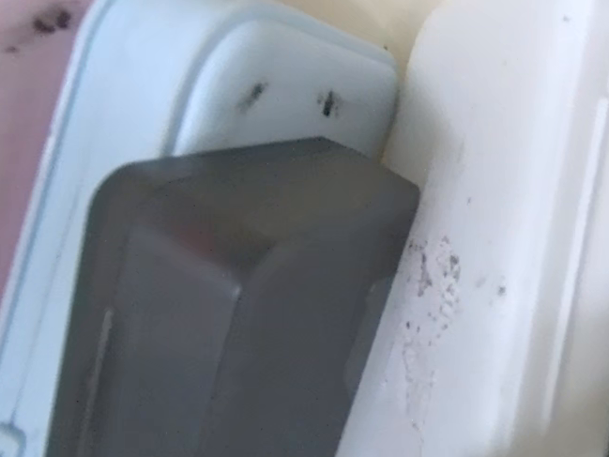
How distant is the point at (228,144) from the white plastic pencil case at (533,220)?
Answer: Between the white plastic pencil case at (533,220) and the point at (228,144), the distance is 2.8 inches.
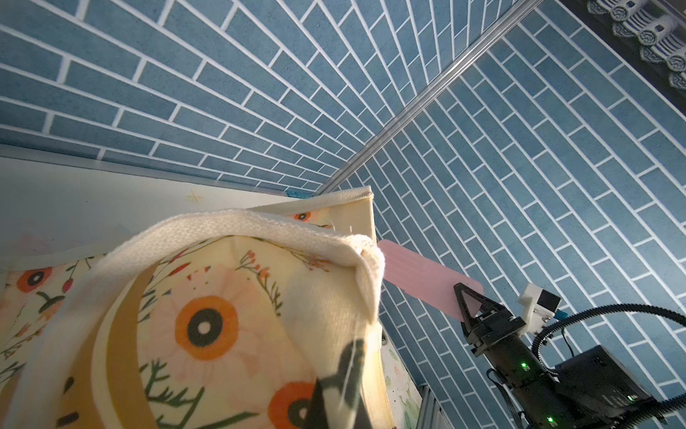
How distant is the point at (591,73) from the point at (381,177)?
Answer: Between the point at (381,177) and the point at (591,73), the distance is 21.9 inches.
